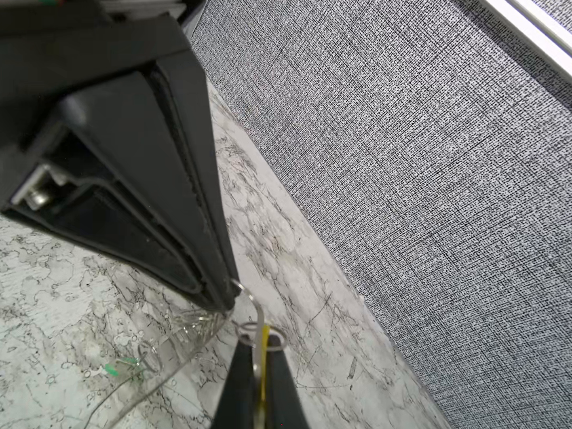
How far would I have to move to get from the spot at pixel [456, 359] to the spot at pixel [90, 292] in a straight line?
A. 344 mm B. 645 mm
B.
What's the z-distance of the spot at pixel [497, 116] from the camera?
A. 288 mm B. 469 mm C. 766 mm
B.
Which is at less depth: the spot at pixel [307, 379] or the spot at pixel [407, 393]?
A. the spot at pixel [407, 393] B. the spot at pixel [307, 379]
B.
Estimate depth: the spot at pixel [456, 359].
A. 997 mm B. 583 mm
B.
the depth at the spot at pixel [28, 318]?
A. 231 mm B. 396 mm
A.
